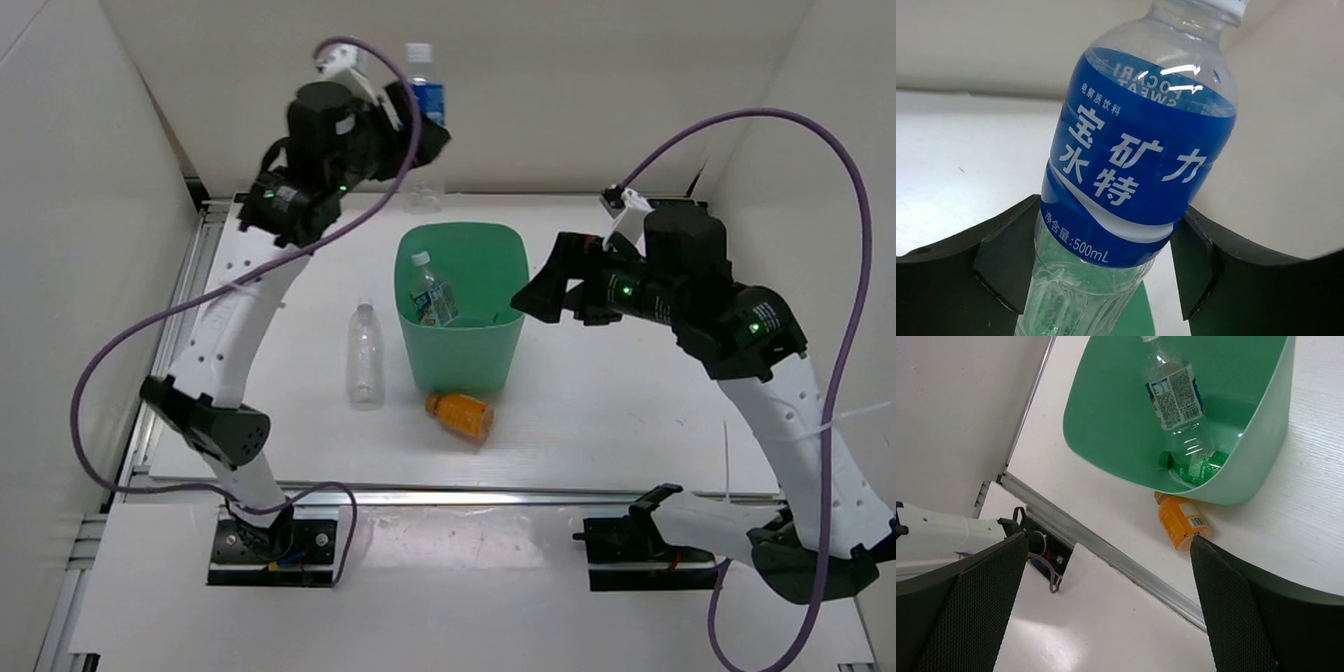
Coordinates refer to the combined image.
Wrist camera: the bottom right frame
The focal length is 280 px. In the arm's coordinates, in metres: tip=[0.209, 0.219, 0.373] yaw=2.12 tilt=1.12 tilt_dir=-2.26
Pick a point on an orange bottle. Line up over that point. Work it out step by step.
Orange bottle: pixel (1179, 521)
Where the gripper would land: (1238, 543)
Offset right in the image ≈ -0.075 m
Offset up in the image ≈ 0.036 m
Image right, in the arm's axes = (cos(yaw), sin(yaw)) = (cos(2.12), sin(2.12)) = (-0.522, 0.853)
Image up, in the arm's axes = (-sin(yaw), cos(yaw)) = (-0.853, -0.522)
Move = offset right * image right + offset up * image up = -0.075 * (-0.522, 0.853) + 0.036 * (-0.853, -0.522) = (0.008, -0.083) m
Target = tip + move = (0.209, 0.219) + (0.008, -0.083) = (0.217, 0.136) m
Distance to move = sqrt(0.008^2 + (-0.083)^2) = 0.083 m
Lined up before the move (within 0.02 m)? 0.083 >= 0.02, so no
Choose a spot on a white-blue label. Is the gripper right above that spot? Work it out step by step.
White-blue label: pixel (1174, 395)
Where the gripper would land: (1238, 543)
Offset right in the image ≈ -0.039 m
Offset up in the image ≈ 0.191 m
Image right, in the arm's axes = (cos(yaw), sin(yaw)) = (cos(2.12), sin(2.12)) = (-0.522, 0.853)
Image up, in the arm's axes = (-sin(yaw), cos(yaw)) = (-0.853, -0.522)
Move = offset right * image right + offset up * image up = -0.039 * (-0.522, 0.853) + 0.191 * (-0.853, -0.522) = (-0.143, -0.133) m
Target = tip + move = (0.209, 0.219) + (-0.143, -0.133) = (0.066, 0.086) m
Distance to move = sqrt((-0.143)^2 + (-0.133)^2) = 0.195 m
Lined up (within 0.02 m)? 0.195 >= 0.02, so no
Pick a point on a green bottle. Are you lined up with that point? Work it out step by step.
Green bottle: pixel (1198, 465)
Where the gripper would land: (1238, 543)
Offset right in the image ≈ -0.039 m
Offset up in the image ≈ 0.118 m
Image right, in the arm's axes = (cos(yaw), sin(yaw)) = (cos(2.12), sin(2.12)) = (-0.522, 0.853)
Image up, in the arm's axes = (-sin(yaw), cos(yaw)) = (-0.853, -0.522)
Move = offset right * image right + offset up * image up = -0.039 * (-0.522, 0.853) + 0.118 * (-0.853, -0.522) = (-0.080, -0.095) m
Target = tip + move = (0.209, 0.219) + (-0.080, -0.095) = (0.129, 0.124) m
Distance to move = sqrt((-0.080)^2 + (-0.095)^2) = 0.124 m
Lined up (within 0.02 m)? 0.124 >= 0.02, so no
